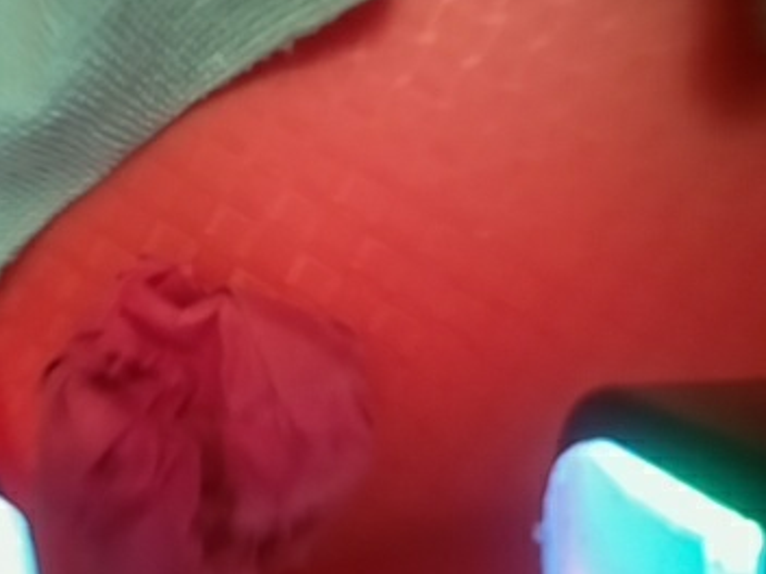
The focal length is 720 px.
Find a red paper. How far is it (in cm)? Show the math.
Location: (207, 416)
Endpoints: (61, 356), (305, 541)
Span in the image = √((305 - 61)² + (541 - 356)²) = 306 px
Actual span ≈ 4.3 cm
Depth = focal length · actual span / span in the image = 720 · 4.3 / 306 = 10.1 cm
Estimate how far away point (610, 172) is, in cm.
11.6
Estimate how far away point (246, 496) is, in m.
0.092
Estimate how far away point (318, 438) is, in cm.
9.2
